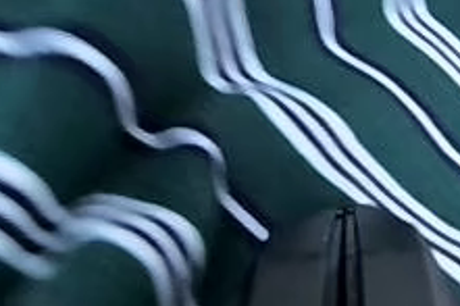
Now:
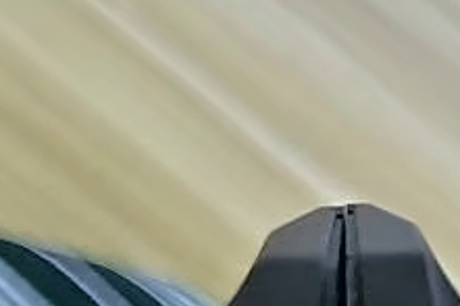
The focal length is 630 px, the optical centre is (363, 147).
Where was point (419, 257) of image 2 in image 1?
on the gripper
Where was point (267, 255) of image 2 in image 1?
on the gripper
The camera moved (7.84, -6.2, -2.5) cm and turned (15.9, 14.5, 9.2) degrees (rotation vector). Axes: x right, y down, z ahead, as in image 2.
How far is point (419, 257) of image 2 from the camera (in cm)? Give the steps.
Match in image 1: it moves with the camera, so can't triangulate
Depth by eye ~ 7.7 cm
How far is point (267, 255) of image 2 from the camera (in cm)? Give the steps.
Match in image 1: it moves with the camera, so can't triangulate
Depth by eye ~ 7.6 cm
